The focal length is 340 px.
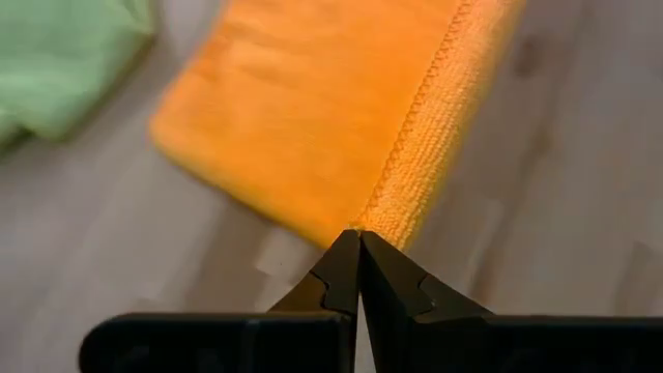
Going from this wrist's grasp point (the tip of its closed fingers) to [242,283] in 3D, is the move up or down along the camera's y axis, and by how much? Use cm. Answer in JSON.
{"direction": "down", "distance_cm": 4.0}

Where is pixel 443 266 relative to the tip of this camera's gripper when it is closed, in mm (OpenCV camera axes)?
(62, 31, 110)

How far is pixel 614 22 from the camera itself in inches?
10.13

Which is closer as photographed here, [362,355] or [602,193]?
[362,355]

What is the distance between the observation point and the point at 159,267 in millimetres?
208

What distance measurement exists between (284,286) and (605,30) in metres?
0.31

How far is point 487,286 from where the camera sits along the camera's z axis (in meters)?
0.22

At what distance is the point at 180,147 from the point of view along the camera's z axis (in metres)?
0.21

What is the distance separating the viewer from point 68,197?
21.2 cm

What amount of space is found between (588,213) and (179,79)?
295 mm

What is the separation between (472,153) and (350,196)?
0.09 meters

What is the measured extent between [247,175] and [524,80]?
210 millimetres

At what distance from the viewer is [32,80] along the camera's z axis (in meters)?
0.20

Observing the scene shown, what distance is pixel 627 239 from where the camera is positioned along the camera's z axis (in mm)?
230

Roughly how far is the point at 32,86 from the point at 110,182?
7.2 centimetres

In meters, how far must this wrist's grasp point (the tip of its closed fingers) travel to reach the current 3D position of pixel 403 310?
0.05

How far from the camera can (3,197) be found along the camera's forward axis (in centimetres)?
21.0

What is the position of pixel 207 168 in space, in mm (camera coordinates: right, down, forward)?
(-81, -14, 214)

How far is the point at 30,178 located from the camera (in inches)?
8.36

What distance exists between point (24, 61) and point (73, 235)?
4.33 inches

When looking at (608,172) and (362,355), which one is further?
(608,172)

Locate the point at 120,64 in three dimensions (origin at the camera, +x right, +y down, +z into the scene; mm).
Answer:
(-140, -82, 217)

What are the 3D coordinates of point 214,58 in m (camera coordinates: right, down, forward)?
(-0.080, -0.089, 0.226)

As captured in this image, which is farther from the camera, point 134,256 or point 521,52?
point 521,52

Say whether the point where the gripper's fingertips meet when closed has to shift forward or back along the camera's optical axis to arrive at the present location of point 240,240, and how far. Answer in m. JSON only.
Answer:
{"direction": "forward", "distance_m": 0.104}
